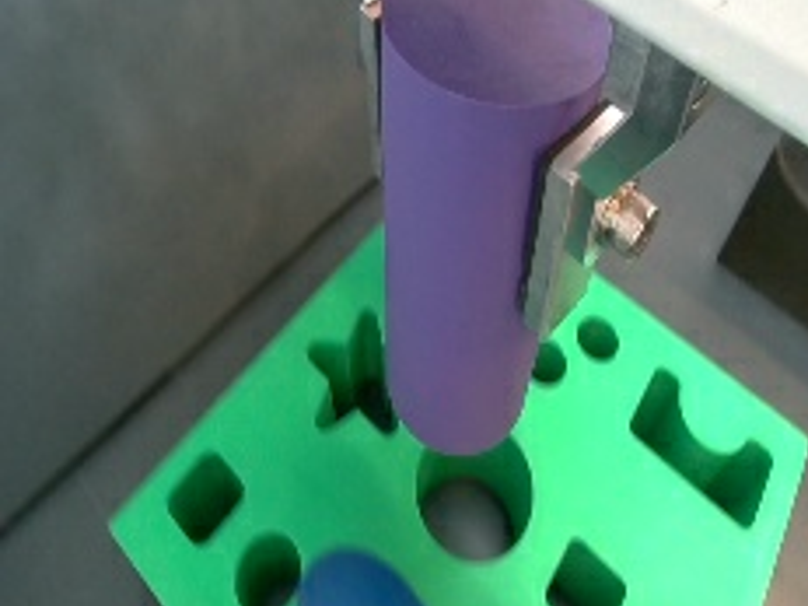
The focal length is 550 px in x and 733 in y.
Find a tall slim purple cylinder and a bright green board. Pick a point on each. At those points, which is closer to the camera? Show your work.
Tall slim purple cylinder: pixel (487, 61), depth: about 12.9 cm
Bright green board: pixel (648, 495), depth: about 24.6 cm
Compare the depths: 12.9 < 24.6
Closer: tall slim purple cylinder
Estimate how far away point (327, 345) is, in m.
0.277
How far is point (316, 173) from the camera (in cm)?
36.5
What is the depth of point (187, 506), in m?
0.248
